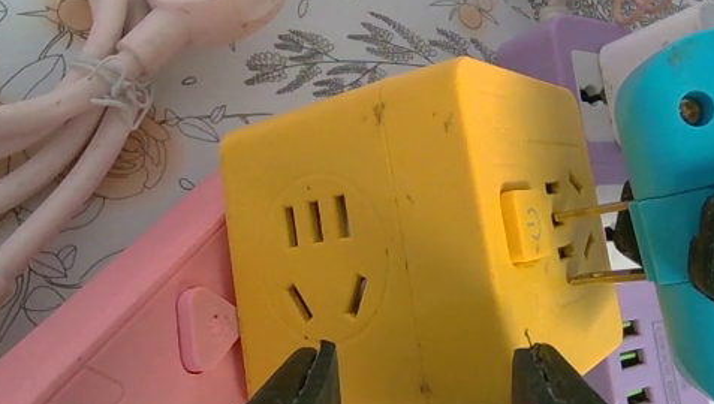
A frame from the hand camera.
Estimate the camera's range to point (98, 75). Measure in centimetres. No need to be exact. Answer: 16 centimetres
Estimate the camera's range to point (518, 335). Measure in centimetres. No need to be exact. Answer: 10 centimetres
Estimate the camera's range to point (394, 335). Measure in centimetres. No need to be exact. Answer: 11 centimetres
